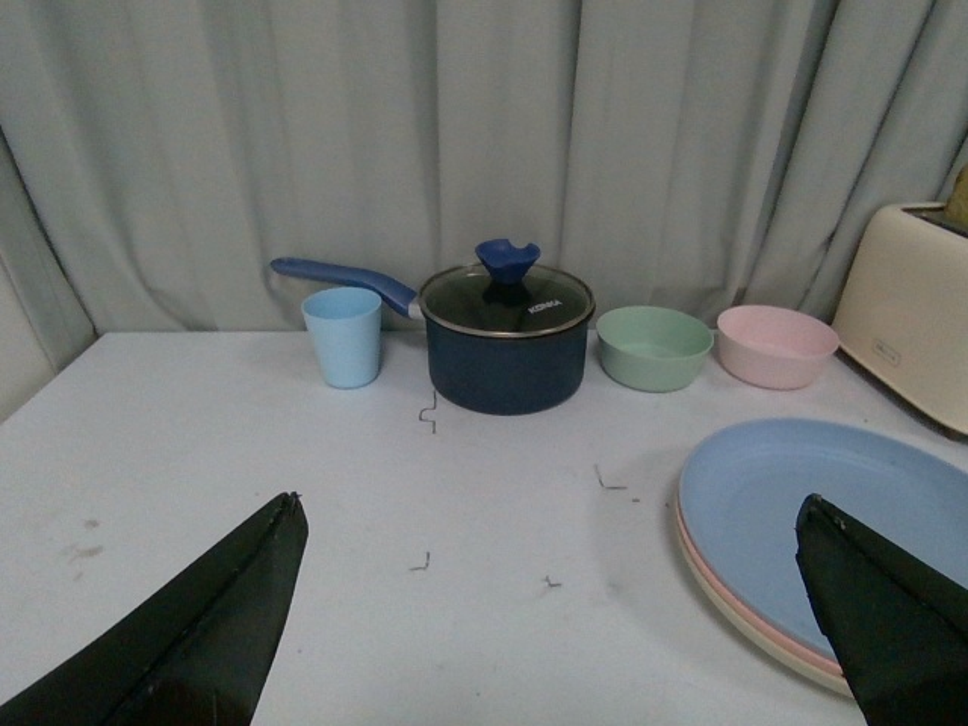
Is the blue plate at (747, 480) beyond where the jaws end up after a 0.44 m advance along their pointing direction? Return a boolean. False
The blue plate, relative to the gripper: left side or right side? Right.
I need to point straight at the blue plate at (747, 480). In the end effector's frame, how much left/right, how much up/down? Right by 0.201 m, down by 0.243 m.
